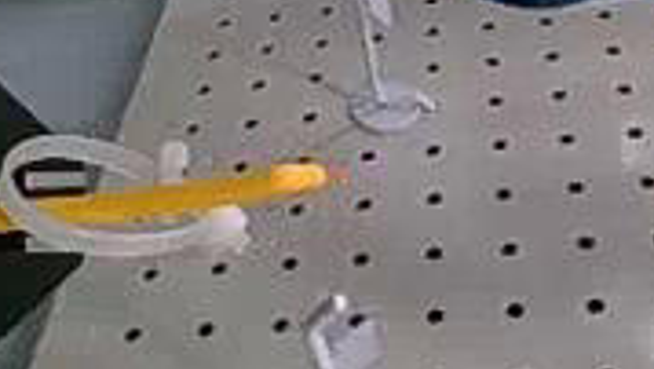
I need to know which of the surface at (506, 286) and the surface at (476, 169) is farther from the camera.
A: the surface at (506, 286)
B: the surface at (476, 169)
B
I need to know which of the surface at (264, 231) and the surface at (85, 93) is farther from the camera.
A: the surface at (85, 93)
B: the surface at (264, 231)
A
If I'm looking through this camera, how far away is the surface at (637, 147)?
A: 114 mm
B: 321 mm
C: 68 mm
D: 192 mm
B
Depth to the surface at (425, 126), please.
A: 53 mm
B: 100 mm
C: 189 mm
D: 357 mm
D
How far away from the viewer does the surface at (378, 93) sit?
A: 686 mm
B: 362 mm
B
